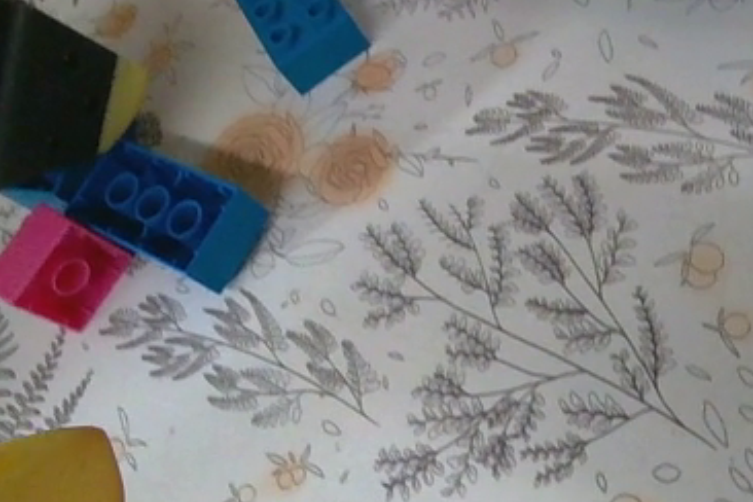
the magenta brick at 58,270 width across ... 3.5 centimeters.
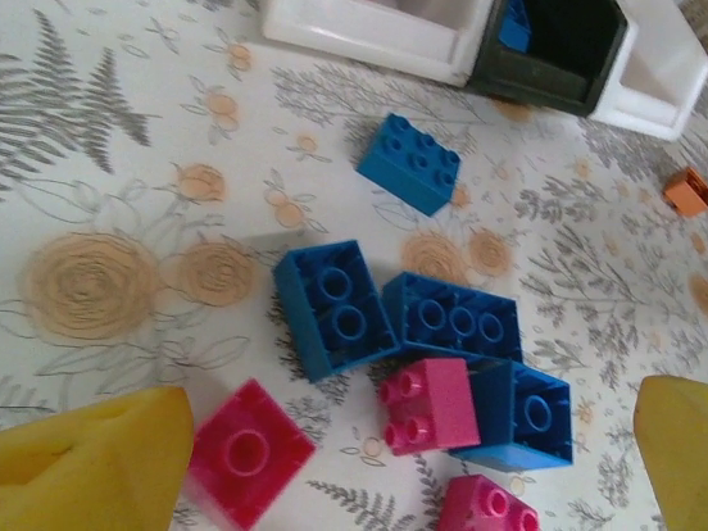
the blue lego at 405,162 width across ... 4.8 centimeters.
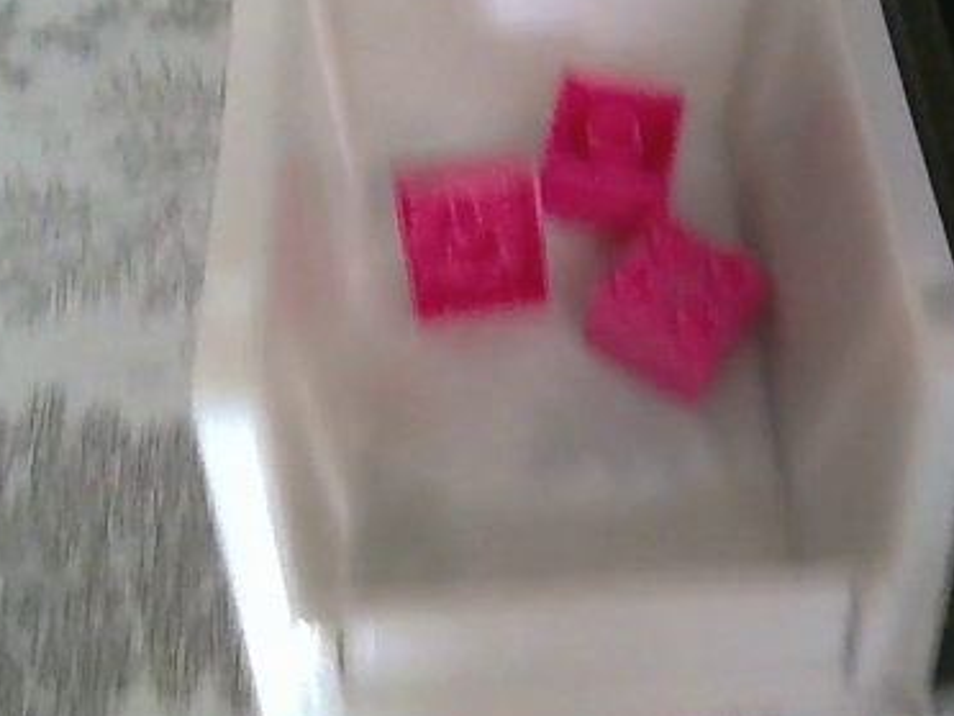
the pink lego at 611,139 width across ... 3.1 centimeters.
